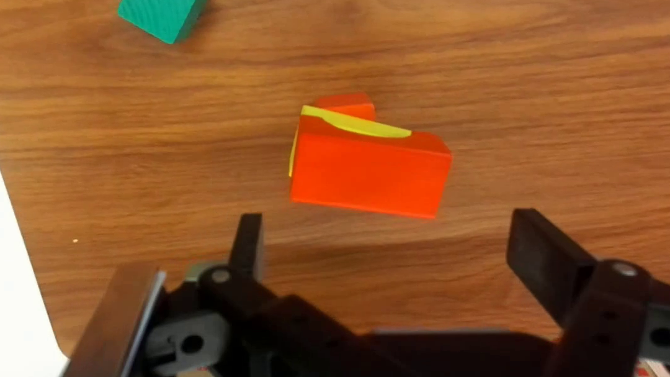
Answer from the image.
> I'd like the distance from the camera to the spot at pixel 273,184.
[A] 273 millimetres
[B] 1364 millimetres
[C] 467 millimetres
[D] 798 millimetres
A
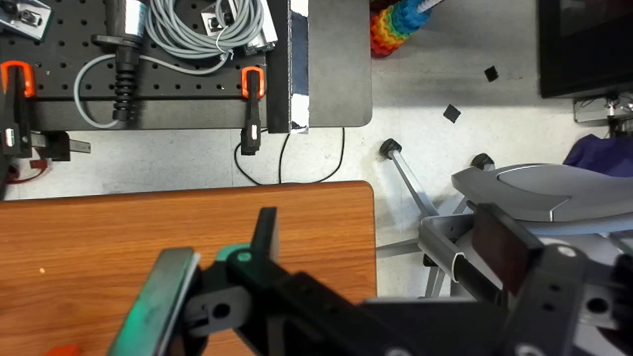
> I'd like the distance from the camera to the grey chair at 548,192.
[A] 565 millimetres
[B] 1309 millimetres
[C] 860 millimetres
A
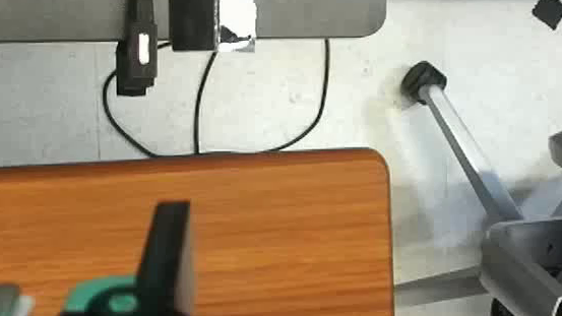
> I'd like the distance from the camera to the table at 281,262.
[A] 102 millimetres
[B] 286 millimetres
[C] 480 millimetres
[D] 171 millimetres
C
